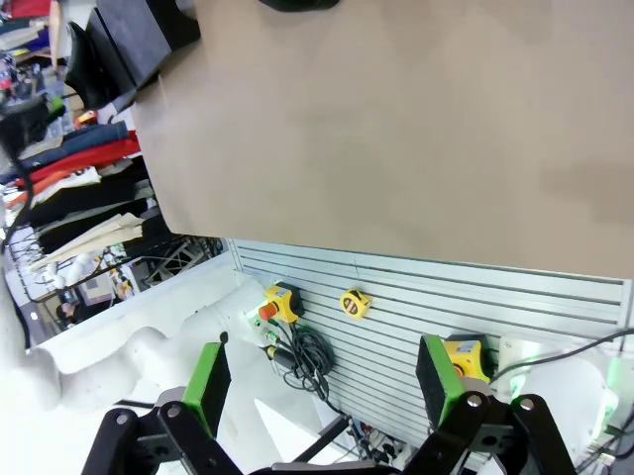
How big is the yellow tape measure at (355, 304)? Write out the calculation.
Real span ~ 5.9 cm
Edges: (342, 294), (364, 312)
Span in pixels = sqrt((364 - 342)**2 + (312 - 294)**2) = 28 px
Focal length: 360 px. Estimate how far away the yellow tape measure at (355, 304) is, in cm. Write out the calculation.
Distance from the camera = focal length * real span / span in pixels = 360 * 5.9 / 28 = 75.9 cm
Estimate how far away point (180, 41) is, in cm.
49.9
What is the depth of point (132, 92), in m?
0.68
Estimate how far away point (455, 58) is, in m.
0.27
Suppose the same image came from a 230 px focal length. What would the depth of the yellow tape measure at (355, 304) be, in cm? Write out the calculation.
Distance from the camera = focal length * real span / span in pixels = 230 * 5.9 / 28 = 48.5 cm
